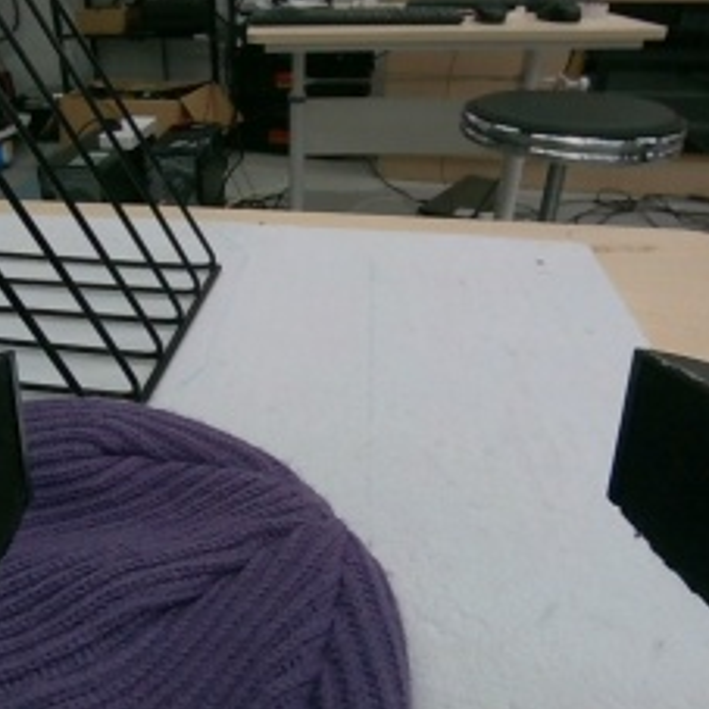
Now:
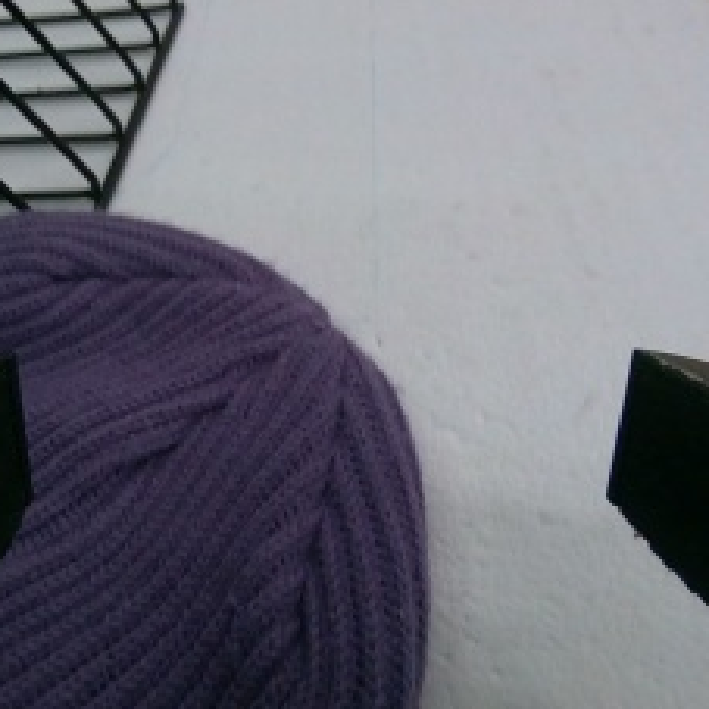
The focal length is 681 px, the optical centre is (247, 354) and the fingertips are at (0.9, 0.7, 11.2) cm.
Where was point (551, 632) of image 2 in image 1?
out of view
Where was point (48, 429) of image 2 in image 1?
[85, 571]
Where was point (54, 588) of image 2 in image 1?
out of view
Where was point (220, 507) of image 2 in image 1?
[232, 653]
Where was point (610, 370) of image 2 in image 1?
[568, 586]
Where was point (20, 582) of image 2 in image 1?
[42, 703]
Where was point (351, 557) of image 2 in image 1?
[347, 704]
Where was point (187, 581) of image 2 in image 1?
out of view
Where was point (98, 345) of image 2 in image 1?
[133, 511]
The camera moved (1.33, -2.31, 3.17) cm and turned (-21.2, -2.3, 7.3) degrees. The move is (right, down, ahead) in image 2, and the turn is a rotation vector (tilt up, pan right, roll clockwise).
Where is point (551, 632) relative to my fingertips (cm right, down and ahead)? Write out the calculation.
Match in image 1: out of view, so can't triangulate
Depth ≈ 13.2 cm
Right of the camera = (x - centre x) · depth / focal length = (551 - 247) · 13.2 / 681 = 5.9 cm
Down from the camera = (y - centre y) · depth / focal length = (632 - 354) · 13.2 / 681 = 5.4 cm
From the fingertips = (right, down, depth) - fingertips = (5.9, 5.4, 13.2) - (0.9, 0.7, 11.2) = (5.0, 4.7, 2.0) cm
Between the fingers? no
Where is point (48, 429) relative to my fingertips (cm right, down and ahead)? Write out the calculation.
Match in image 1: (85, 571)
Lens distortion: small
With the camera's turn undone = (85, 571) rotated by (21.2, 2.3, -7.3) degrees = (133, 328)
Shift in y = 328 - 429 = -101 px
Pixels from centre = 328 - 354 = -26 px
Depth = (focal length · move down - pixels from centre · move ahead) / shift = (681 · (-2.31) - (-26) · 3.17) / (-101) = (-1573.11 - (-82.42)) / (-101) = -1490.69 / (-101) = 14.8 cm
Right of the camera = (x - centre x) · depth / focal length = (48 - 247) · 14.8 / 681 = -4.3 cm
Down from the camera = (y - centre y) · depth / focal length = (429 - 354) · 14.8 / 681 = 1.6 cm
From the fingertips = (right, down, depth) - fingertips = (-4.3, 1.6, 14.8) - (0.9, 0.7, 11.2) = (-5.2, 0.9, 3.6) cm
Between the fingers? no
